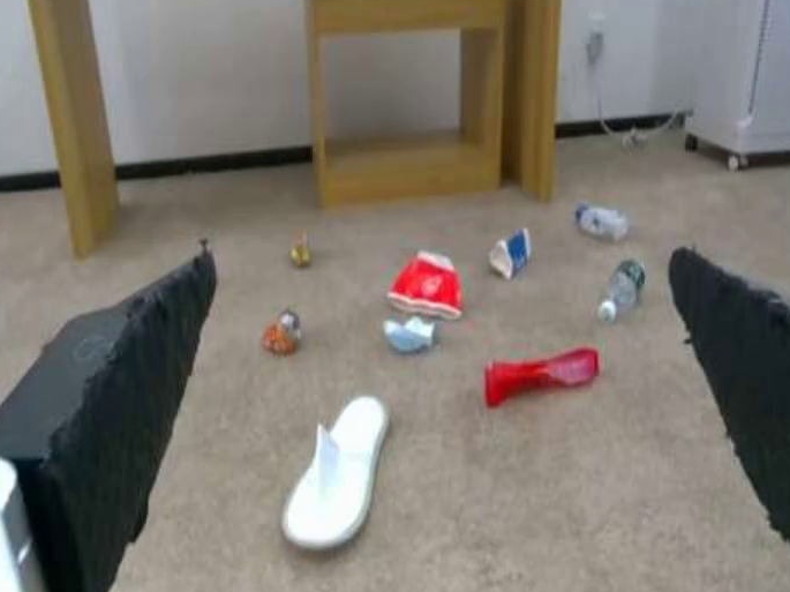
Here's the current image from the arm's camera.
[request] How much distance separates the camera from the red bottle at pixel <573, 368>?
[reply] 0.945 meters or so.
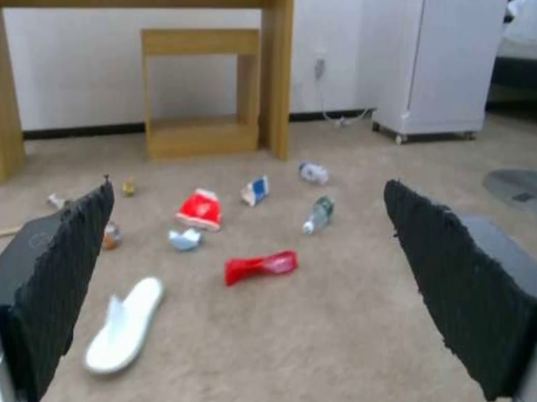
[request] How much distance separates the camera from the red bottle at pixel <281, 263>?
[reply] 0.920 meters or so.
